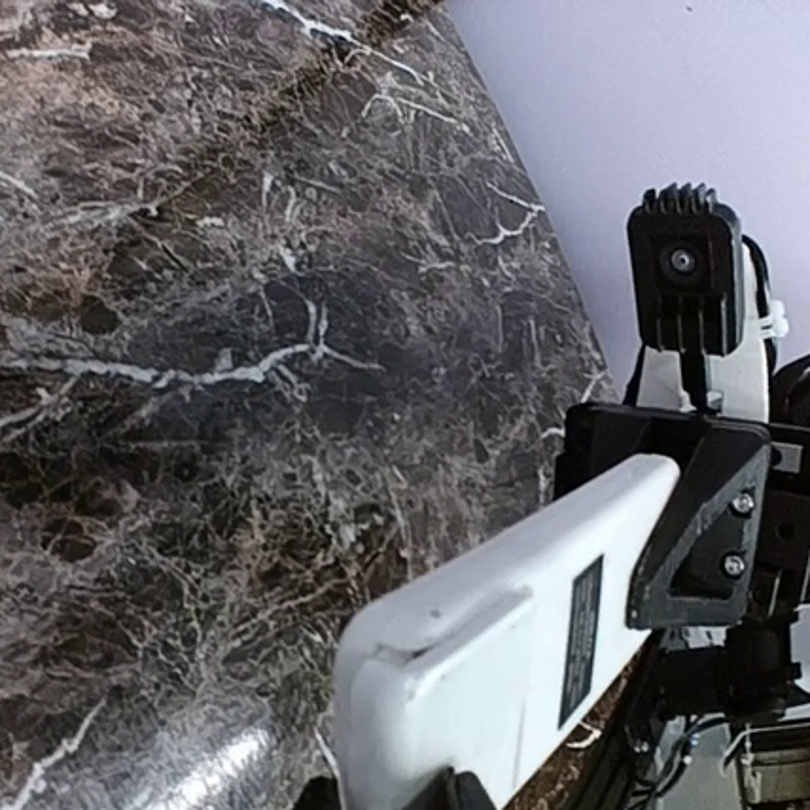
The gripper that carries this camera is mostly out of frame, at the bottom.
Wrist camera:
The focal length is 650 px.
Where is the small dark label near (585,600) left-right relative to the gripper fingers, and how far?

4.0 centimeters to the right, approximately.

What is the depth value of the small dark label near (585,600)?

Its depth is about 12.7 centimeters.

